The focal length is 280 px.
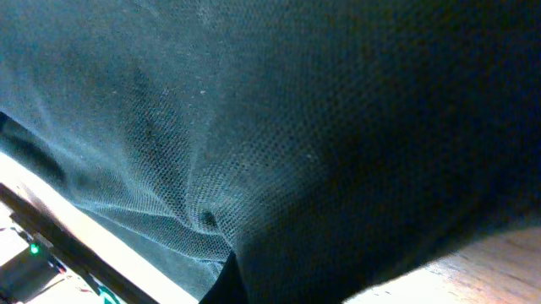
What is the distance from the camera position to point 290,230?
84 millimetres

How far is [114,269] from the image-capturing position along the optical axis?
354 mm

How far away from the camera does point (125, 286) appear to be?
1.132 feet

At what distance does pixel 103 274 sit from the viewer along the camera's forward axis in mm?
356

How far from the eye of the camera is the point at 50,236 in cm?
39.7

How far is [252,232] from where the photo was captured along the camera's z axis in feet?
0.30
